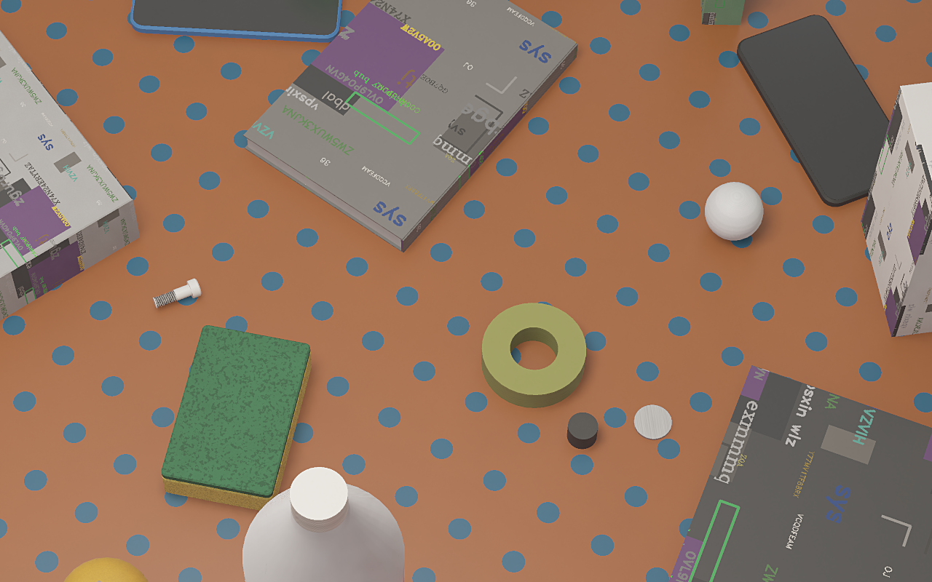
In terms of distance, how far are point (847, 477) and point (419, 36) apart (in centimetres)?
44.0

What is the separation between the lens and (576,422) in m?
1.681

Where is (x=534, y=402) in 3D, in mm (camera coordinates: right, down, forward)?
(45, 74, 1696)

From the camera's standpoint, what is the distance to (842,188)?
5.842 ft

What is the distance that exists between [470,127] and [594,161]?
0.295 feet

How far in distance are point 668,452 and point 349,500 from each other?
382 millimetres

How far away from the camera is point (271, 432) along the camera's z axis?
5.443 ft

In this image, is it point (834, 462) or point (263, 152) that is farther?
point (263, 152)

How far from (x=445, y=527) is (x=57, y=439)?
261 mm

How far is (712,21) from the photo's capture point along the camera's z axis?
185.2 cm

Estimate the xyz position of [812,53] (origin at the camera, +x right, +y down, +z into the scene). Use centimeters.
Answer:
(24.7, -16.9, 183.6)

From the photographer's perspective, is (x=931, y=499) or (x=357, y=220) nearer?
(x=931, y=499)

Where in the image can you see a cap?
(582, 431)

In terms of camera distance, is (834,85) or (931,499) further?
(834,85)

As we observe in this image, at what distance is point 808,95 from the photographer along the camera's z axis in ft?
5.965

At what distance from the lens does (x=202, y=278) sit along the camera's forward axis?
5.732ft

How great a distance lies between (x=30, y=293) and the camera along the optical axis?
1726 mm

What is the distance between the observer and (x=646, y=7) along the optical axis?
1.863 metres
